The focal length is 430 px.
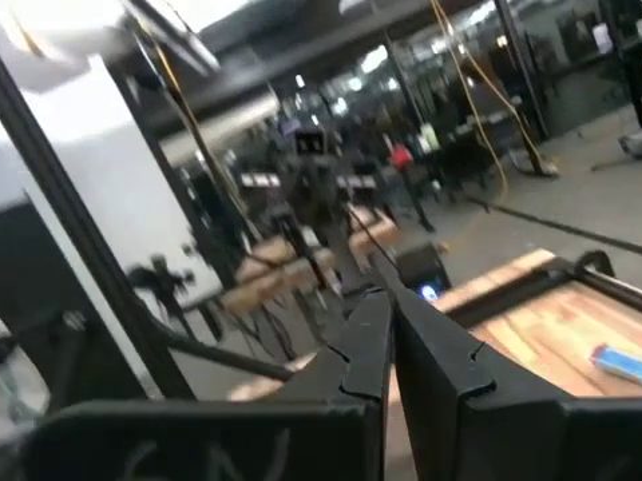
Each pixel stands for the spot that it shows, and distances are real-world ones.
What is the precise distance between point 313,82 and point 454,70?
1511mm

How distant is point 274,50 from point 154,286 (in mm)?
3536

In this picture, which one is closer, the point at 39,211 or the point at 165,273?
the point at 165,273

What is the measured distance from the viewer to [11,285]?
2.826m

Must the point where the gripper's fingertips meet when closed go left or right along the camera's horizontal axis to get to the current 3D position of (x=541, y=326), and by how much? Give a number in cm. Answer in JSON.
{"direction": "right", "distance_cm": 33.3}

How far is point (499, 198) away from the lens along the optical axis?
14.902 feet

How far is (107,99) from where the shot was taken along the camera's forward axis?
2.883 metres

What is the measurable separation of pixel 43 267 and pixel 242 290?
182.3cm

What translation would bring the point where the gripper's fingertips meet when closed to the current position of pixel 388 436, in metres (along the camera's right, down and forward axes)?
(0.068, 0.235, 0.449)

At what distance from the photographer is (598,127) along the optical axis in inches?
193.40

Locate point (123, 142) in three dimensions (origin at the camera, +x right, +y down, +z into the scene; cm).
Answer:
(-126.6, -63.6, 291.7)

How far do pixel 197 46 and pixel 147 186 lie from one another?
1503mm

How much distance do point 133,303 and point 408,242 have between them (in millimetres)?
3967

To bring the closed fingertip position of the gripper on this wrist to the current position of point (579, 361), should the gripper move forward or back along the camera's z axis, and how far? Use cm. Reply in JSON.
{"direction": "forward", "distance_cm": 45.1}

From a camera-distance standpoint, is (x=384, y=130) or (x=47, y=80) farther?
(x=384, y=130)

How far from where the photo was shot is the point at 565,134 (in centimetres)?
474.0

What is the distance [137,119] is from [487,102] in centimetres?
352.1

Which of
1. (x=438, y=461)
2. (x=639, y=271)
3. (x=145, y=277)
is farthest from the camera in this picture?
(x=639, y=271)

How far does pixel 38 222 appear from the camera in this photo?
9.766ft

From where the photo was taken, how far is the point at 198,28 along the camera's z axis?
3846mm

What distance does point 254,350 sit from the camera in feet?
6.515

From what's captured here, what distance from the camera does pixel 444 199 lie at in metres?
5.435

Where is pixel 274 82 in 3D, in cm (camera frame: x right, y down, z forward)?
(-48.9, -171.3, 475.6)

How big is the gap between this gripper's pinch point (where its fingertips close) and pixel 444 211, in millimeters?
5122

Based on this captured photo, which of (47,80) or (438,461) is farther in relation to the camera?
(47,80)

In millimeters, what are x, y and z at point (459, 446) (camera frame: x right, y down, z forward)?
(20, 30, 61)

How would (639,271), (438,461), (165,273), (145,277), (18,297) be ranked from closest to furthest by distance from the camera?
(438,461) < (145,277) < (165,273) < (639,271) < (18,297)
